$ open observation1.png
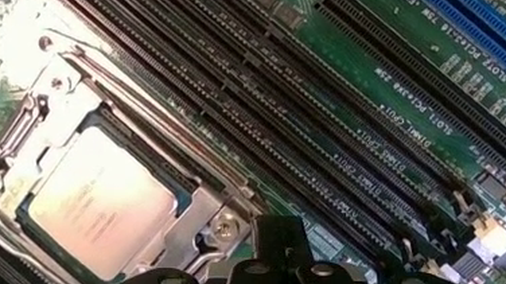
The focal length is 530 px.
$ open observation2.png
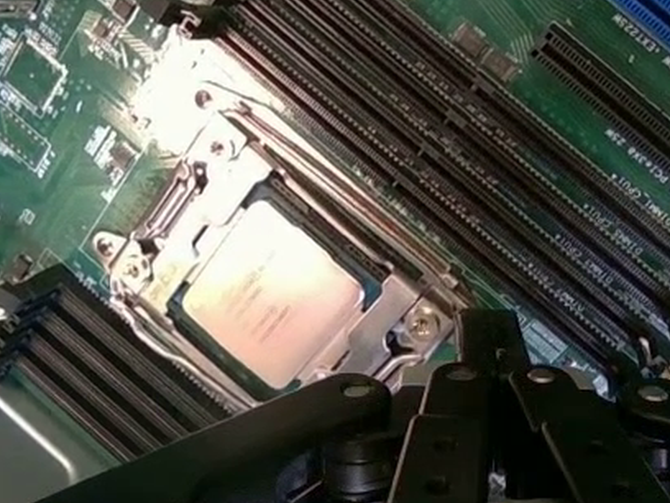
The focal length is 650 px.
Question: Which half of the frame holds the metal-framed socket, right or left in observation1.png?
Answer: left

